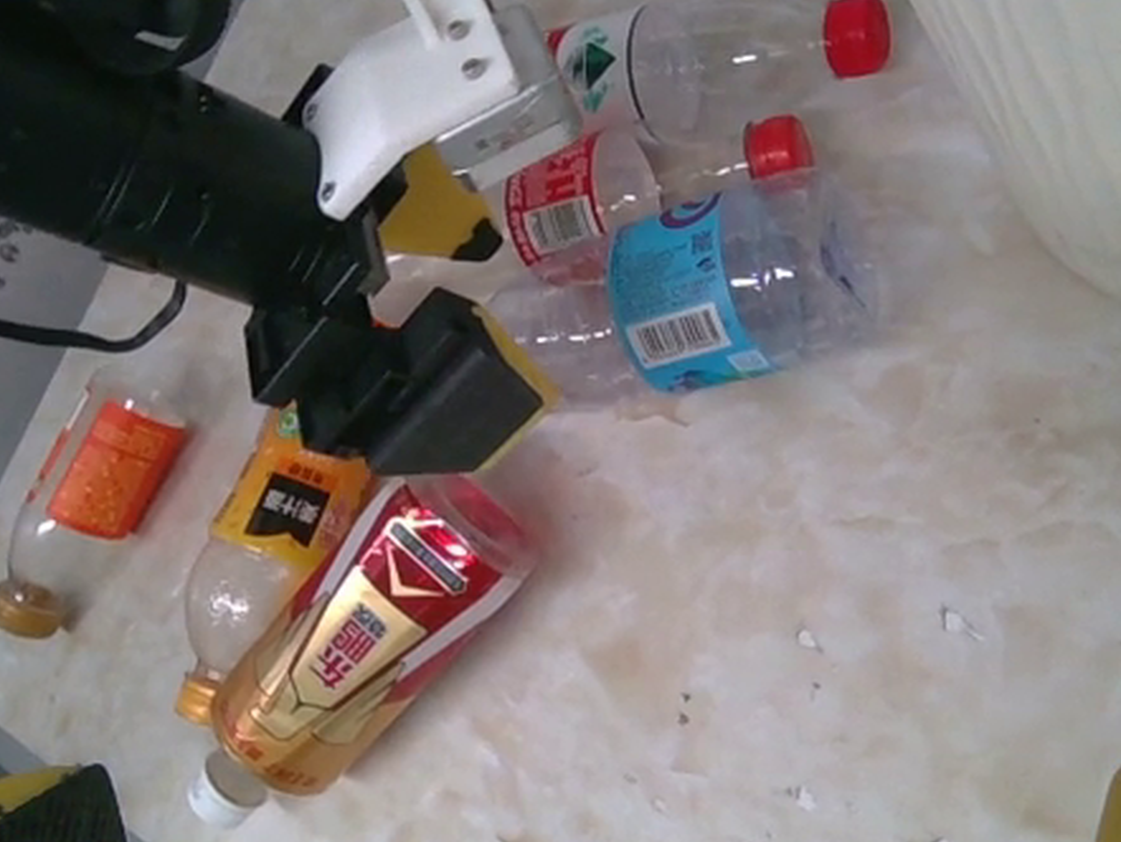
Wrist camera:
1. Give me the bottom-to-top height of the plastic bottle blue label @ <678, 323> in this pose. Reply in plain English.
The plastic bottle blue label @ <678, 323> rises 74 mm from the table.
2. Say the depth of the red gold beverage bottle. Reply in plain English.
The camera is separated from the red gold beverage bottle by 376 mm.
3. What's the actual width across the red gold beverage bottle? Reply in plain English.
The red gold beverage bottle has a width of 62 mm.
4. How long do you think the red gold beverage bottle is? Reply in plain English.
The real-world length of the red gold beverage bottle comes to approximately 184 mm.
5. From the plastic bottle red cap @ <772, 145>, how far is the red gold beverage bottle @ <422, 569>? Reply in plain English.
As the crow flies, the plastic bottle red cap @ <772, 145> to the red gold beverage bottle @ <422, 569> is 213 mm.
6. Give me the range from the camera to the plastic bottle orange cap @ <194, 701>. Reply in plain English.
Looking through the camera, the plastic bottle orange cap @ <194, 701> is about 450 mm away.
